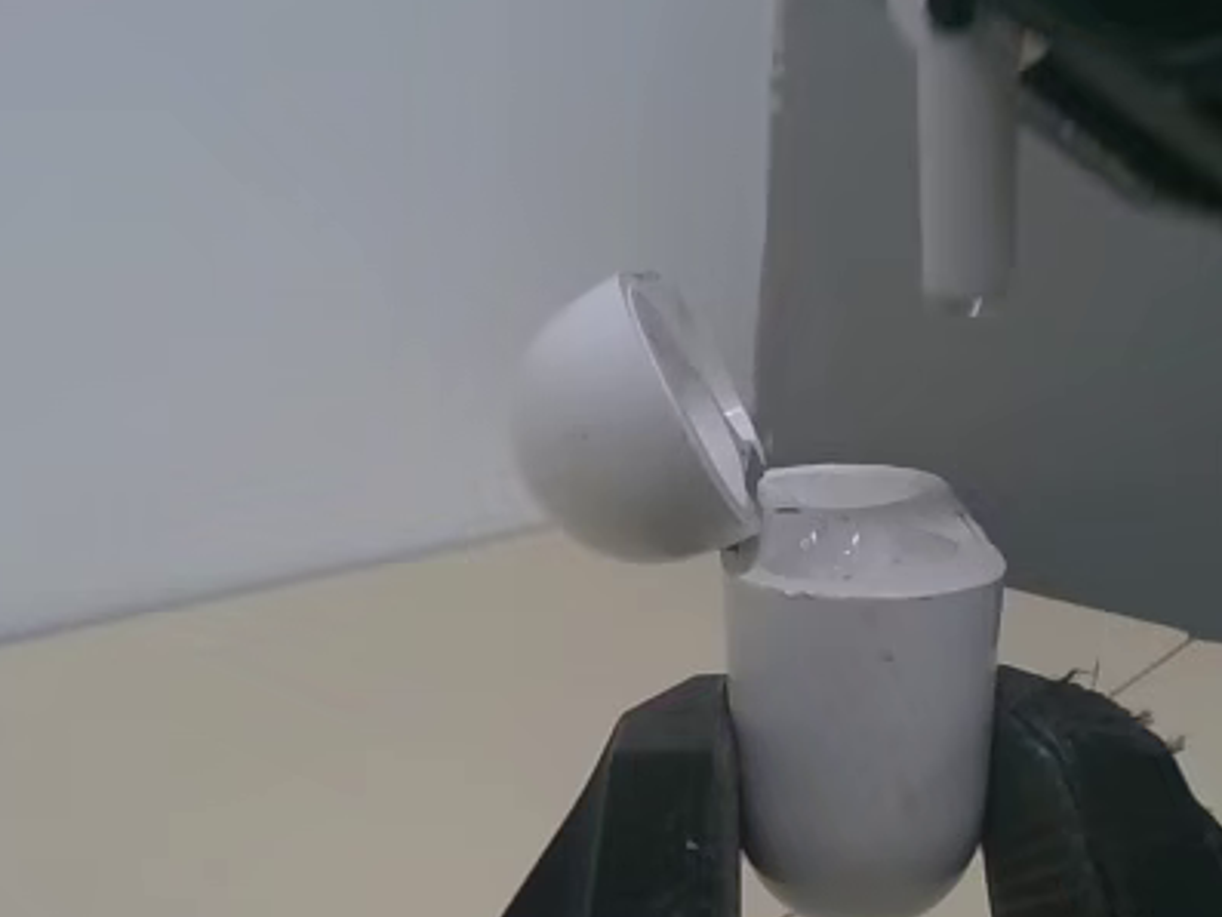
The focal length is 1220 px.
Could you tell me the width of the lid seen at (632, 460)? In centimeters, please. 1.6 cm
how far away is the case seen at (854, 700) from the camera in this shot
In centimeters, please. 8.1 cm
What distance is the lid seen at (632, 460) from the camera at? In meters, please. 0.080 m
